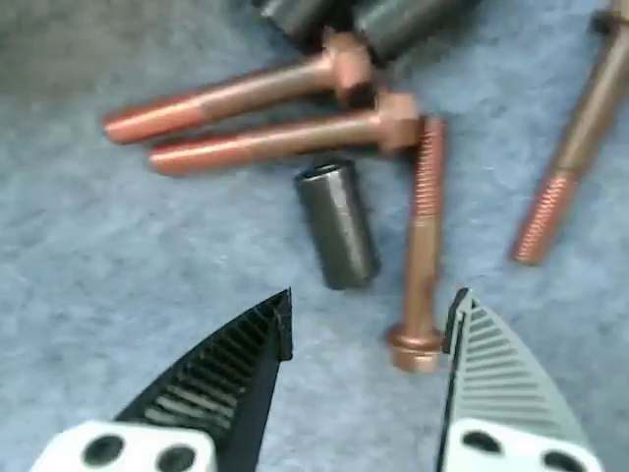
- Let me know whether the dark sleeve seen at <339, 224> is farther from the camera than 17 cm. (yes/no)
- no
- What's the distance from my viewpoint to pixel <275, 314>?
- 11.4 cm
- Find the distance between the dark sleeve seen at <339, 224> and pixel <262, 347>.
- 3.8 cm
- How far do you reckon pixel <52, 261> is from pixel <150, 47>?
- 7.3 cm
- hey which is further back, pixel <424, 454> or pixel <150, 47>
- pixel <424, 454>
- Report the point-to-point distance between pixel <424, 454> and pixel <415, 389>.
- 2.6 cm
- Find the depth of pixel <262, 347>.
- 10.3 cm
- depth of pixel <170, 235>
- 13.6 cm
